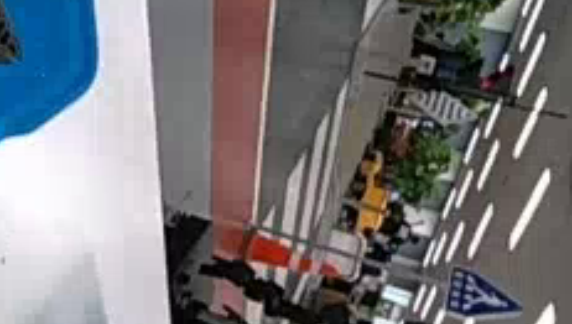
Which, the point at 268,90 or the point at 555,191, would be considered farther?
the point at 555,191

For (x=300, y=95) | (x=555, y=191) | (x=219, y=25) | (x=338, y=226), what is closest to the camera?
(x=219, y=25)

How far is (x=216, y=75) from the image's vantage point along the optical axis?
290.1 centimetres

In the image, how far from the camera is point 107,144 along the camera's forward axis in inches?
20.82

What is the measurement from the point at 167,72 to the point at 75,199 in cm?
190.1

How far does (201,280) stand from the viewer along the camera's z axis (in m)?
2.219

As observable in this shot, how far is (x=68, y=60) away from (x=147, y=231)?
0.368 metres

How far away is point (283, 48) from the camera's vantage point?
394.4 centimetres

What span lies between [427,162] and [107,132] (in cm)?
1161.3

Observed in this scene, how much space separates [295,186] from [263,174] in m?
1.375

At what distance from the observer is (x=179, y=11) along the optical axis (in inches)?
90.69

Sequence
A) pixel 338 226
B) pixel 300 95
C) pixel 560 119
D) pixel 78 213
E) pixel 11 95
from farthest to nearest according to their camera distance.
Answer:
pixel 338 226
pixel 560 119
pixel 300 95
pixel 78 213
pixel 11 95

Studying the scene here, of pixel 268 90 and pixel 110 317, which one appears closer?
pixel 110 317

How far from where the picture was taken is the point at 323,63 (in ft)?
17.724

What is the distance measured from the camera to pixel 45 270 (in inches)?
18.60

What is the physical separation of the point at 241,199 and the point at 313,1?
1.682 metres

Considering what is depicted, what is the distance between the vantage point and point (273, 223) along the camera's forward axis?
198.26 inches

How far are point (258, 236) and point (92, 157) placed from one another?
391.1cm

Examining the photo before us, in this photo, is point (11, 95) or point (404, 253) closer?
point (11, 95)

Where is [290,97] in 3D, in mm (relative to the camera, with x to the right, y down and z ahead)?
(24, -514, 4464)

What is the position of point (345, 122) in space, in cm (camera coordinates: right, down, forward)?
(77.4, -52.0, 751.3)

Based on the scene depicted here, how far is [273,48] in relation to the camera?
12.206ft

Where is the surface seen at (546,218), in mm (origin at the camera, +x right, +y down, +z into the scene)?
(2933, 671, 6500)
